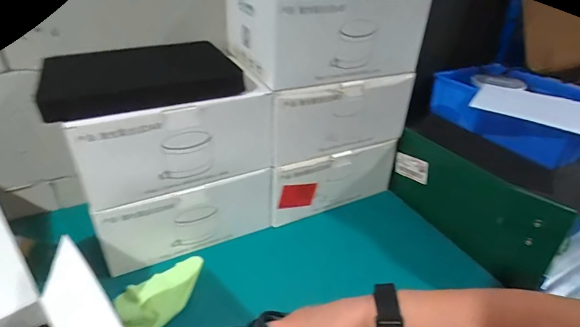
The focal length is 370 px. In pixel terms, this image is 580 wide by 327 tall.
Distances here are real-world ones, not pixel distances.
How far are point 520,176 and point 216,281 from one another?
1.812 ft

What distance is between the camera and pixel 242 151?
1.847 ft

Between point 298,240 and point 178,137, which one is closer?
point 178,137

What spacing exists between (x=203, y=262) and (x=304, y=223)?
0.633 ft

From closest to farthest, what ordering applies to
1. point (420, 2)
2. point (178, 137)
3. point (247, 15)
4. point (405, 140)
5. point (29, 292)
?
point (29, 292) < point (178, 137) < point (247, 15) < point (420, 2) < point (405, 140)

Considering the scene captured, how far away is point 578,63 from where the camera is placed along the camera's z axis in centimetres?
82.1

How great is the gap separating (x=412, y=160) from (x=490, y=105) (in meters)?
0.188

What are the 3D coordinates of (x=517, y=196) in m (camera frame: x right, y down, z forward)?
(0.330, 0.048, 0.534)

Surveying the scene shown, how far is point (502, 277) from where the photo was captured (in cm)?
60.4

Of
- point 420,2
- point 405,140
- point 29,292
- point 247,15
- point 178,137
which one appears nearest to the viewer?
point 29,292

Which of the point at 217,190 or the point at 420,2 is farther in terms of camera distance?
the point at 420,2

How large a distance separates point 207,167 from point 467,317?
1.236 feet

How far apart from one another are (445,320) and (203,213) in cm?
36.7

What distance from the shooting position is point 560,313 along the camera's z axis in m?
0.328

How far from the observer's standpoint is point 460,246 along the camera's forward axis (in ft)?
2.099

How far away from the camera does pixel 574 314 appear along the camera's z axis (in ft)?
1.075

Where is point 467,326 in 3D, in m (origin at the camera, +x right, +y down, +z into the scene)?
(0.171, 0.157, 0.353)

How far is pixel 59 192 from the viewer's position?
680mm

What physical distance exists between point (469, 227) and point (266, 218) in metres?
0.347

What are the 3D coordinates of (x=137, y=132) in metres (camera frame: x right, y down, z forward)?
(-0.193, -0.039, 0.467)

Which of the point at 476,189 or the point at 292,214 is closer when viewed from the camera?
the point at 476,189

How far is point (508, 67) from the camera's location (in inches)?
31.50

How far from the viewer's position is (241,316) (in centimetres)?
50.5
